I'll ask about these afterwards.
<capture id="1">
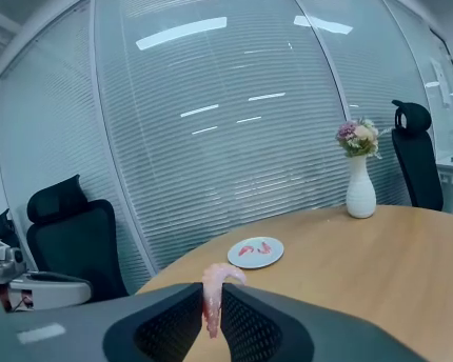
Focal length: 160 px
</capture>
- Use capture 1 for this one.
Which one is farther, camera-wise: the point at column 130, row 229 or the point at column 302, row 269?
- the point at column 130, row 229
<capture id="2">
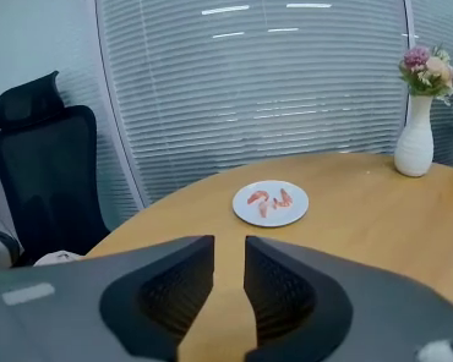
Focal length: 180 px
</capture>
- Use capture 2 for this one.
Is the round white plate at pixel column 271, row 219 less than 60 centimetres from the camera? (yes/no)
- yes
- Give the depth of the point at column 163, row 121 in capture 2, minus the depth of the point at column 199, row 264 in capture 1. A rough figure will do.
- 18 centimetres
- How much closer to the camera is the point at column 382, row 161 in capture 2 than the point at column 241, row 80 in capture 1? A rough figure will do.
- 19 centimetres
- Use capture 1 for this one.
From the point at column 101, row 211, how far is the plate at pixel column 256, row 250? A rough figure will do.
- 61 centimetres
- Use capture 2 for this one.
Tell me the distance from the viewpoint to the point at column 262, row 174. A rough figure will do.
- 48 centimetres
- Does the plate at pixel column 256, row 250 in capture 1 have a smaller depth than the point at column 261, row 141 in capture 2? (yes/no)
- yes
